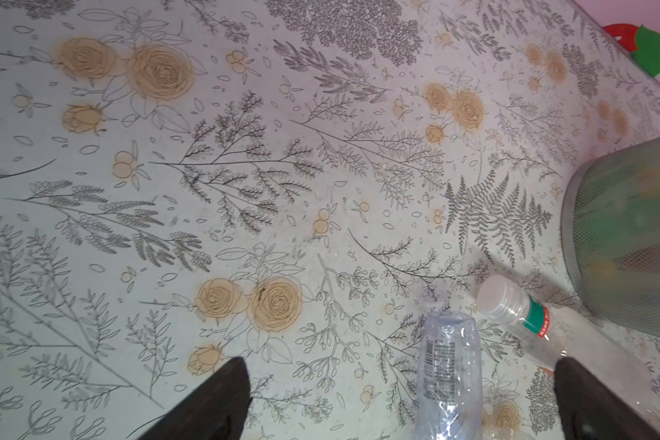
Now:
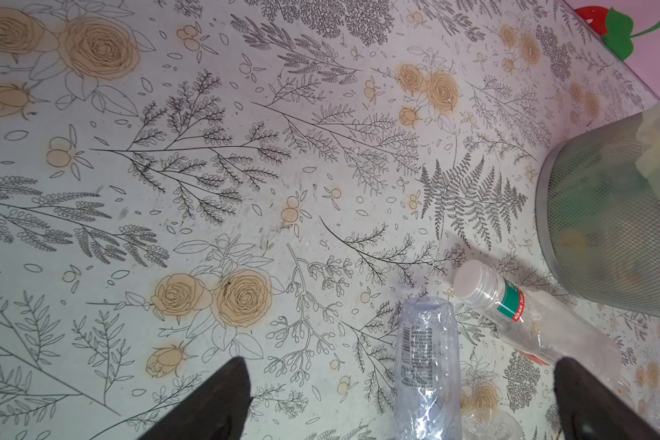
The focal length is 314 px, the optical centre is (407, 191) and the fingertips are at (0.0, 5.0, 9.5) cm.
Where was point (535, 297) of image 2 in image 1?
[560, 316]
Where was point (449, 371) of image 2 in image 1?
[471, 387]
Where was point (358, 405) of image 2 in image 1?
[380, 415]
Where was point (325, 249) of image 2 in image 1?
[352, 260]
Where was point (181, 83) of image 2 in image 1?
[228, 103]
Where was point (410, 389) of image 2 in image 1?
[431, 403]
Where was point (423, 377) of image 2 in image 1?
[445, 391]
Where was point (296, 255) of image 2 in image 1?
[326, 265]
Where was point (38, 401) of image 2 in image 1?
[95, 390]
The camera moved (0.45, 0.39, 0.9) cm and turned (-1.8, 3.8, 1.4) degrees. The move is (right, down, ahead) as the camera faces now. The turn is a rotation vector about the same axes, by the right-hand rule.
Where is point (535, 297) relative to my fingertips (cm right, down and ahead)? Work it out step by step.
Match in image 1: (560, 316)
Lens distortion: small
Without the rotation = (560, 316) rotated by (1.8, -3.8, -1.4) degrees = (536, 298)
Disparity in x = 536 - 535 = 1 px, too small to triangulate
Depth by eye ≈ 30.8 cm
Right of the camera ≈ 12.6 cm
Down from the camera ≈ 9.7 cm
Offset = (right, down, depth) - fingertips = (12.6, 9.7, 30.8) - (0.0, 5.0, 9.5) = (12.6, 4.7, 21.3) cm
Is that point where the fingertips would close? no
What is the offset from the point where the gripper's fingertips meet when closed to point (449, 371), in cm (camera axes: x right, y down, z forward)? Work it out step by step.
Match in image 1: (471, 387)
Lens distortion: small
Without the rotation = (471, 387) rotated by (1.8, -3.8, -1.4) degrees = (453, 370)
Disparity in x = 453 - 449 = 4 px, too small to triangulate
Depth by eye ≈ 25.3 cm
Right of the camera ≈ 3.4 cm
Down from the camera ≈ 13.6 cm
Offset = (right, down, depth) - fingertips = (3.4, 13.6, 25.3) - (0.0, 5.0, 9.5) = (3.4, 8.6, 15.8) cm
Is that point where the fingertips would close? no
